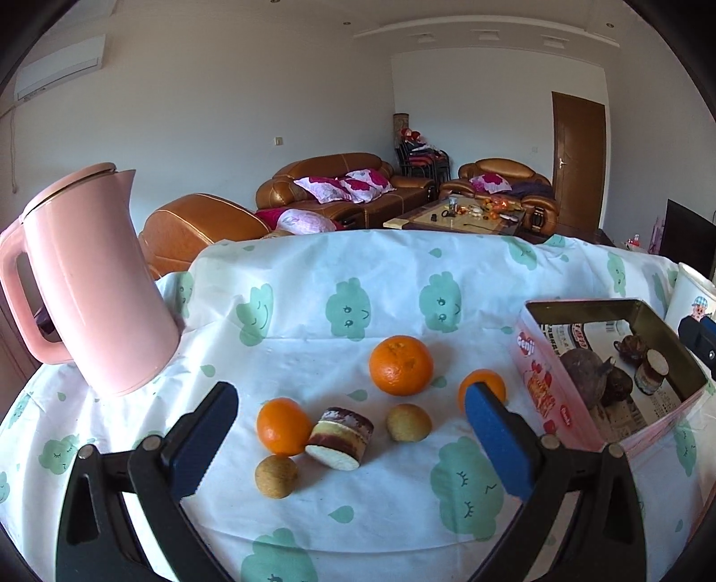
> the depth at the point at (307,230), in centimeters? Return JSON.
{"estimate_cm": 125.0}
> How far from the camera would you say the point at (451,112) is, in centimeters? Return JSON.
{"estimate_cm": 328.9}
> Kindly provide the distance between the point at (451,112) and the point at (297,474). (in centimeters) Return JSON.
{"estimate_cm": 474.3}
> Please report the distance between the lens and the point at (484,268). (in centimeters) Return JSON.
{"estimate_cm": 26.4}
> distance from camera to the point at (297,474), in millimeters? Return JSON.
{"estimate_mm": 145}
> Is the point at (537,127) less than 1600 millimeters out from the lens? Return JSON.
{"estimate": false}
